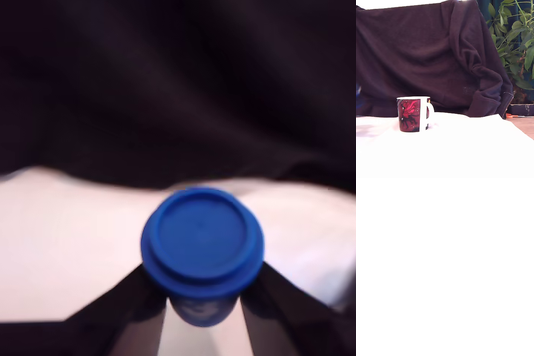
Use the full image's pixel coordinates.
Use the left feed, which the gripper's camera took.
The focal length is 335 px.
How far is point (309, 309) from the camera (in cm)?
8.3
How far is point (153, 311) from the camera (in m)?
0.10
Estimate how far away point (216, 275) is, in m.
0.08
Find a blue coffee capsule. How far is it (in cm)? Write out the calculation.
Location: (202, 244)
Opposite edges: (165, 291), (243, 204)
Apparent span = √((243 − 165)² + (291 − 204)²) = 117 px
Physical span ≈ 3.1 cm
Depth = focal length × physical span ÷ apparent span = 335 × 3.1 ÷ 117 = 8.9 cm
